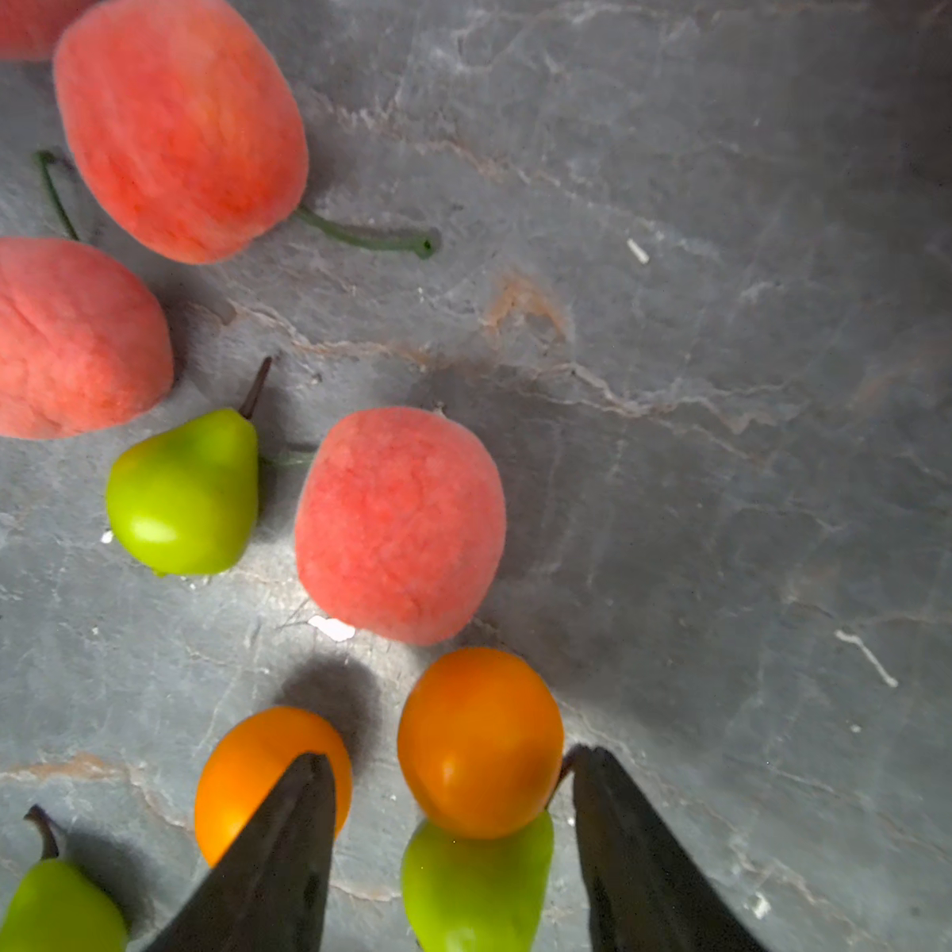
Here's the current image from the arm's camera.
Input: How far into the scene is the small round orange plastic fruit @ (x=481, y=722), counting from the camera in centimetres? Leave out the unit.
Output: 9.9
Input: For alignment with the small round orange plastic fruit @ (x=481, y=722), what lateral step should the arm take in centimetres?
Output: 0.7 right
